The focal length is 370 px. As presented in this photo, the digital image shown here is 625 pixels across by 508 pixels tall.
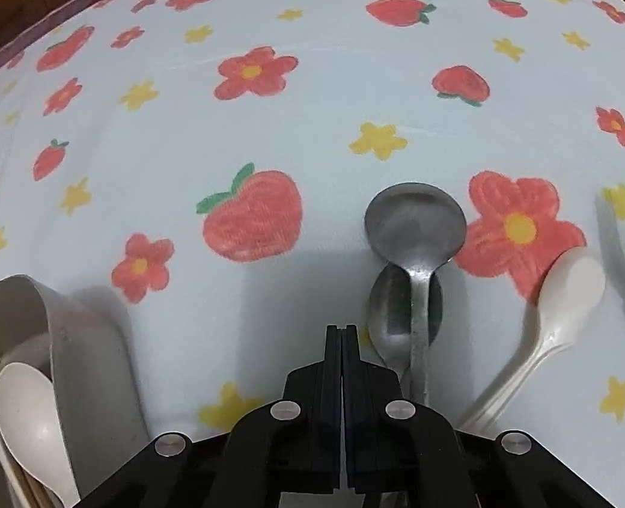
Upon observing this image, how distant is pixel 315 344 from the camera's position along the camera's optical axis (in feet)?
0.470

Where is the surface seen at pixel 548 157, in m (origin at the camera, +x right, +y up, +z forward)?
(0.127, 0.052, 0.165)

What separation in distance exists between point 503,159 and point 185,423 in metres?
0.195

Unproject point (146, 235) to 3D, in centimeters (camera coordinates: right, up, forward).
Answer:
(-8.4, 0.9, 17.5)

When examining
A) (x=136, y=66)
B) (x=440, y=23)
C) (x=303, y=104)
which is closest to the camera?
(x=303, y=104)

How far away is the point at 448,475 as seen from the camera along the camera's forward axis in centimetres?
5.4

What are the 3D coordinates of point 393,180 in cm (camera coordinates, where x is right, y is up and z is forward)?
(3.8, 3.5, 16.9)

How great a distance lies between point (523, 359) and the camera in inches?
5.06

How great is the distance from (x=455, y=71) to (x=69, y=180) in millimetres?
258

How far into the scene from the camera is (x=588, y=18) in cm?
22.3

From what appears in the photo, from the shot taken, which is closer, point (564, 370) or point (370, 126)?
point (564, 370)

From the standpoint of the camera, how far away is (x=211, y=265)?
0.536ft

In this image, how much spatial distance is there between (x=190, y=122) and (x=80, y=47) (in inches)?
9.22

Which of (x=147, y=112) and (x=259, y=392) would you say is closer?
(x=259, y=392)

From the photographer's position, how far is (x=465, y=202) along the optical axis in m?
0.160

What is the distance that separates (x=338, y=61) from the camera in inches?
8.29

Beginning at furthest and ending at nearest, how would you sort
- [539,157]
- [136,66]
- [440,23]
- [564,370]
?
[136,66]
[440,23]
[539,157]
[564,370]

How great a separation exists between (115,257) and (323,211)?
109 mm

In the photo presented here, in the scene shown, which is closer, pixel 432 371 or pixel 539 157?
pixel 432 371

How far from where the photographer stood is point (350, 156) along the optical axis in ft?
0.584

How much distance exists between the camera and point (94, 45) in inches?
11.00

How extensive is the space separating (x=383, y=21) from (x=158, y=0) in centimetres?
24.5

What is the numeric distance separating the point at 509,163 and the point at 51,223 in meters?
0.267
